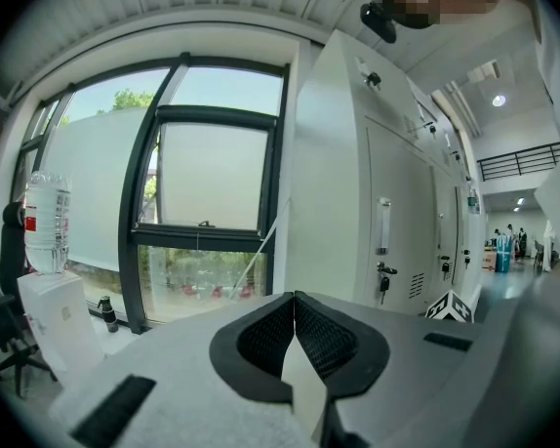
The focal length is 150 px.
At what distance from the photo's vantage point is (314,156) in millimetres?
409

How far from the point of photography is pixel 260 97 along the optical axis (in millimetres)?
908

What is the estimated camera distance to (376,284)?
0.776 feet

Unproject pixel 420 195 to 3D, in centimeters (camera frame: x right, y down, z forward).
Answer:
(35.6, -7.0, 28.0)

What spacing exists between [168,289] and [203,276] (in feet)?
0.98

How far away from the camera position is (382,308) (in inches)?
9.64

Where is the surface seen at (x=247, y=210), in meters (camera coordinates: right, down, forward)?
(-0.222, -0.092, 0.989)

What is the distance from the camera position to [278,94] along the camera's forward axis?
93.2 centimetres

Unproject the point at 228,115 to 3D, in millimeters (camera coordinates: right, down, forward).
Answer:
(-346, -712, 818)

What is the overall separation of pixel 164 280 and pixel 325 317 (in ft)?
3.92

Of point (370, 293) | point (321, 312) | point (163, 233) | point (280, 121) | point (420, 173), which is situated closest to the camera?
point (321, 312)

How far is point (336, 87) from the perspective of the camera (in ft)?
0.94

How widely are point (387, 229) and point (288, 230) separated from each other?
41.6cm

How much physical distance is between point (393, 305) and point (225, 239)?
0.80 meters

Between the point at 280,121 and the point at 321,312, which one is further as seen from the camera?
the point at 280,121

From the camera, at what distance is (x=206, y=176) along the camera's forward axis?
92.1 cm

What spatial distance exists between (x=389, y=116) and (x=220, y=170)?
956mm

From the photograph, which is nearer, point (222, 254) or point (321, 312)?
point (321, 312)

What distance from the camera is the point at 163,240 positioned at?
74.1 centimetres

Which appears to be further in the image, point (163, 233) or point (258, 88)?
point (258, 88)

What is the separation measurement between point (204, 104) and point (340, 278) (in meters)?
1.29

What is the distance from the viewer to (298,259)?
0.49 m

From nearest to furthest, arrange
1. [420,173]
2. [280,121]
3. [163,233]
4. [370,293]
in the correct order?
1. [370,293]
2. [420,173]
3. [163,233]
4. [280,121]
